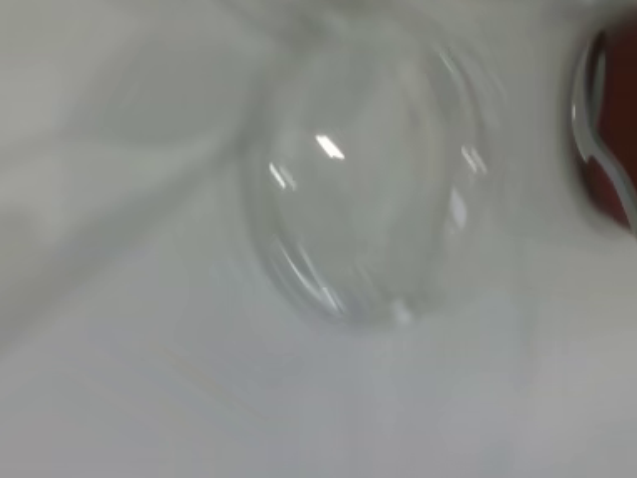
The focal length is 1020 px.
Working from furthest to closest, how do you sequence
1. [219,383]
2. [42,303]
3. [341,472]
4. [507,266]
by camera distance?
[507,266] → [341,472] → [219,383] → [42,303]

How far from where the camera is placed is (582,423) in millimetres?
373

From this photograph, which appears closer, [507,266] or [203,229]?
[203,229]

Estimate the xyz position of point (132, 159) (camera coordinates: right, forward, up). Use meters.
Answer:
(-0.040, 0.225, 0.017)

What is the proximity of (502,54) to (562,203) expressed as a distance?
62 mm

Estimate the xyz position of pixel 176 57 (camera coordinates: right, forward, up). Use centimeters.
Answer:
(-3.1, 23.0, 4.0)

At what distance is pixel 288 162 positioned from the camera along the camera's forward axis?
256 mm

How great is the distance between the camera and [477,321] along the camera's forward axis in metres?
0.320

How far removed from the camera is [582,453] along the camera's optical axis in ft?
1.232

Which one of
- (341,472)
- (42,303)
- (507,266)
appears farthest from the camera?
(507,266)

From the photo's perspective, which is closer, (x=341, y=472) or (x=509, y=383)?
(x=341, y=472)

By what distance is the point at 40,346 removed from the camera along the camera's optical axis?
21.7 cm

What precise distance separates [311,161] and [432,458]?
4.24 inches

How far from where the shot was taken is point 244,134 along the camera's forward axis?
24.5 cm

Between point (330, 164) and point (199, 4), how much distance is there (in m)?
0.056

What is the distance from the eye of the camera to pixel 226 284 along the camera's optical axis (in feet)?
0.813

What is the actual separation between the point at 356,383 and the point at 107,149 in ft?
0.338

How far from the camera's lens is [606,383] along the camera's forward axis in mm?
381

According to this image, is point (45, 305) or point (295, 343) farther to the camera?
point (295, 343)

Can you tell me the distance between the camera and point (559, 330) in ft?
1.160

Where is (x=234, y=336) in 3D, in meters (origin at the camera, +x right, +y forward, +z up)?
(-0.020, 0.252, -0.024)

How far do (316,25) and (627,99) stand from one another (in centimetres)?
12.3

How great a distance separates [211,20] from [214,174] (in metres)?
0.035
